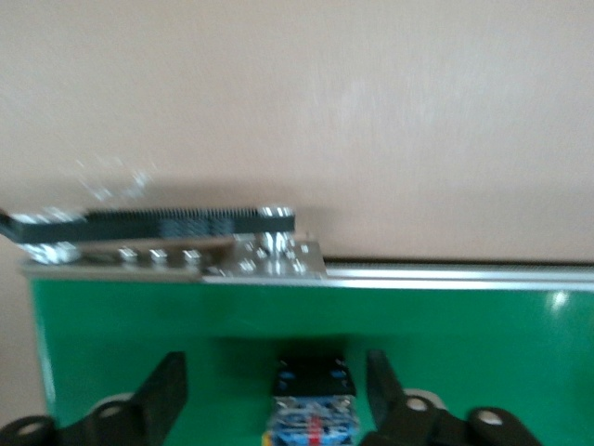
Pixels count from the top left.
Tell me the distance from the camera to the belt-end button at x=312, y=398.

Roughly 15 centimeters

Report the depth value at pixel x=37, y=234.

Roughly 16 centimeters

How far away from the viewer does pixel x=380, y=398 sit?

Roughly 12 centimeters

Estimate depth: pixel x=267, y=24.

Roughly 20 centimeters

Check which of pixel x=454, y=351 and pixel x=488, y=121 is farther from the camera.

Pixel x=488, y=121

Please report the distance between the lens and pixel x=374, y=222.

Roughly 23 centimeters

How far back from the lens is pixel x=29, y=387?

Roughly 24 centimeters

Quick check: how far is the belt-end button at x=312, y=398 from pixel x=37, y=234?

Roughly 14 centimeters

